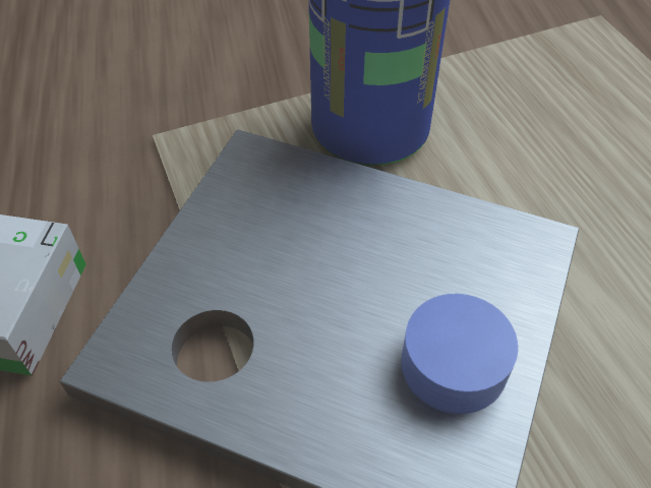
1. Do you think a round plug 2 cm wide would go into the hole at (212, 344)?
yes
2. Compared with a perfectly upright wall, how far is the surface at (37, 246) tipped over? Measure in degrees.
approximately 90 deg
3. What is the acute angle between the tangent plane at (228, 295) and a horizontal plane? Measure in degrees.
approximately 0 deg
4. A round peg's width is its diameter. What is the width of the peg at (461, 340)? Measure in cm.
approximately 4 cm
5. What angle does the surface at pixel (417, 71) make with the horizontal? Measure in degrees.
approximately 90 deg
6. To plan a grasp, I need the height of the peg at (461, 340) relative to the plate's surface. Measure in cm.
approximately 2 cm
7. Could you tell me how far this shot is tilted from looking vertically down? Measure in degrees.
approximately 38 deg
